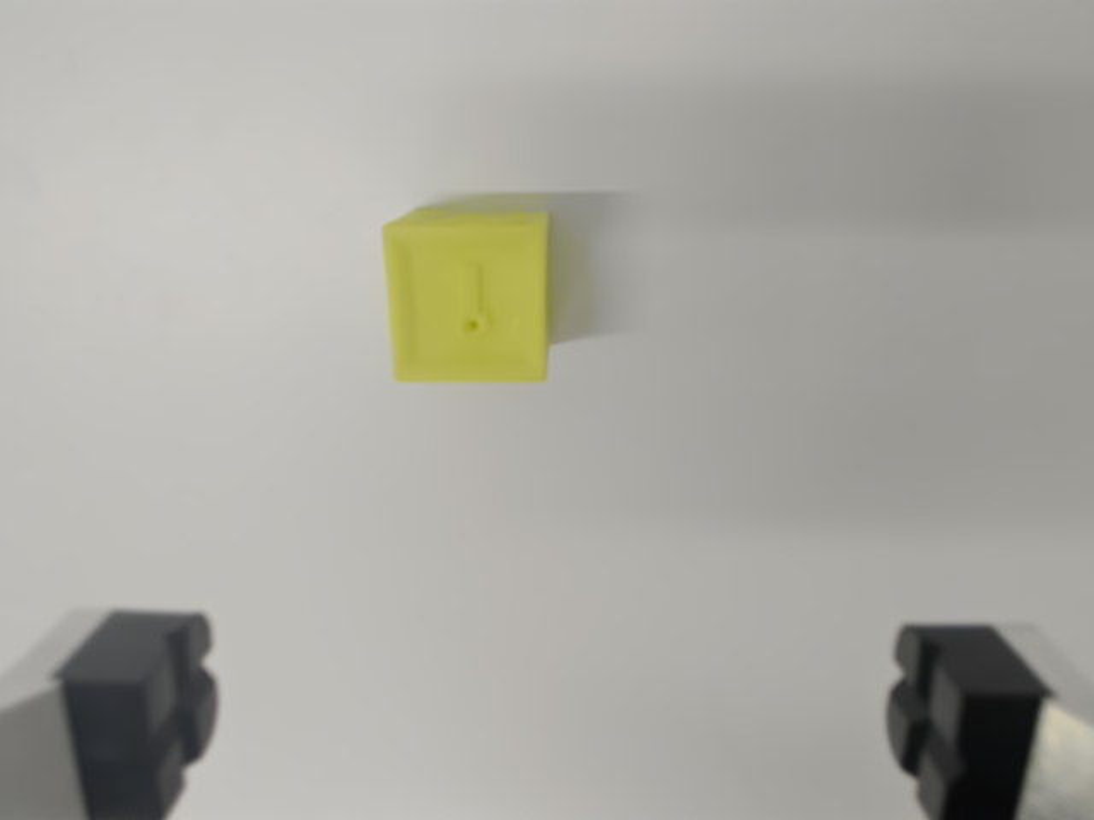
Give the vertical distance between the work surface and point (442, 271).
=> 0.050 metres
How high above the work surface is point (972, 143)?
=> 0.000 metres
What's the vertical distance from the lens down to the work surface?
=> 0.343 metres
